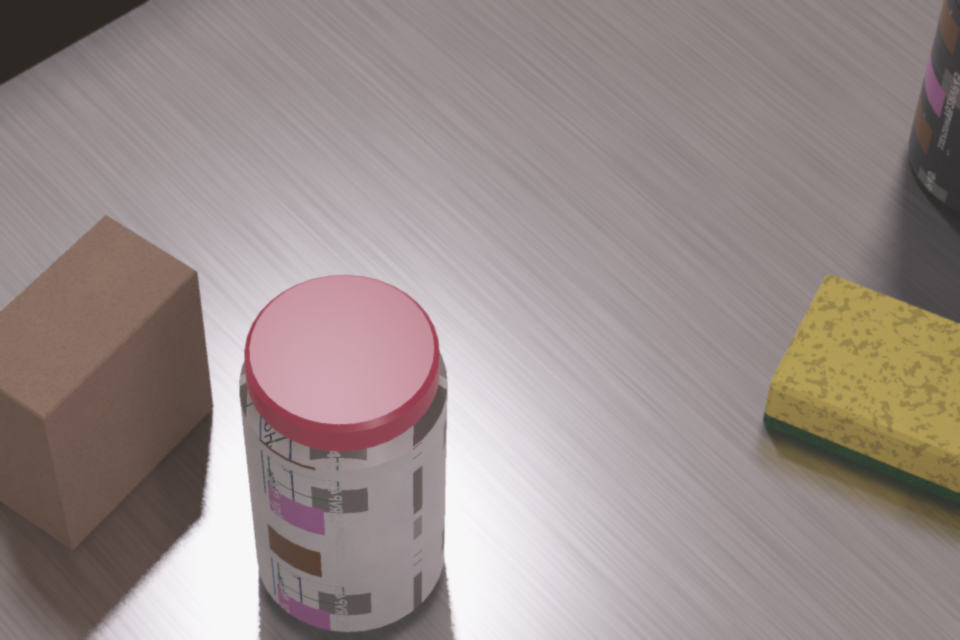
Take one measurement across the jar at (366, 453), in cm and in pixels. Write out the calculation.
Physical span ≈ 6.9 cm
Opposite edges: (245, 453), (446, 453)
Apparent span = 446 − 245 = 201 px
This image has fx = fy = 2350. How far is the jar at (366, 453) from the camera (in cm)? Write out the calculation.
Depth = focal length × physical span / apparent span = 2350 × 6.9 / 201 = 80.7 cm
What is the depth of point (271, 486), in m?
0.807
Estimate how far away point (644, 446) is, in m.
0.927
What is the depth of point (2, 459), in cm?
87.3
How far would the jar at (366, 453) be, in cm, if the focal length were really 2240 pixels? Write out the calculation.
Depth = focal length × physical span / apparent span = 2240 × 6.9 / 201 = 76.9 cm
